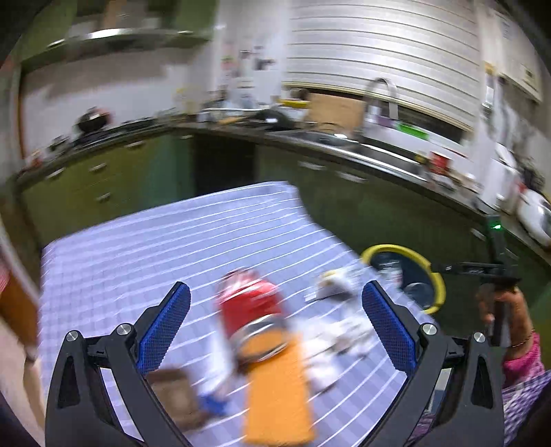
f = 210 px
(1) the depth at point column 350, row 126 in metres?
Solution: around 1.124 m
(2) Tell me how far into the scene point column 259, row 186 sits, measured from the camera. [metres]
Solution: around 0.570 m
(3) Is point column 237, row 346 farther from the camera than point column 162, row 133? Yes or no?
Solution: no
(4) What's the z-distance of point column 254, row 149 from the camera in metres?
Solution: around 1.020 m
(5) Give an estimate of the distance between point column 246, row 95 and point column 237, row 346. [metres]
Solution: around 1.785 m
(6) Where along the depth axis is point column 246, row 95, counting from the camera in metres?
Solution: around 1.487 m
